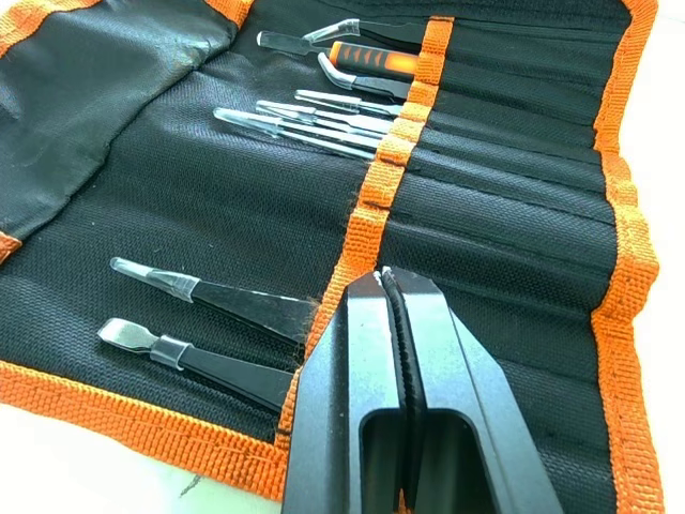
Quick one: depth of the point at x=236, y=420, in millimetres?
roughly 86 mm
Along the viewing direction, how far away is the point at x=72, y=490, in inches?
roughly 3.1 in
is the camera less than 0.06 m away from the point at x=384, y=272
nope
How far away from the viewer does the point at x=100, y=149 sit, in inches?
roughly 5.2 in
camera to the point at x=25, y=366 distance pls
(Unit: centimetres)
roughly 9.0 cm
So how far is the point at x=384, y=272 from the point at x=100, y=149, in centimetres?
roughly 10.0 cm
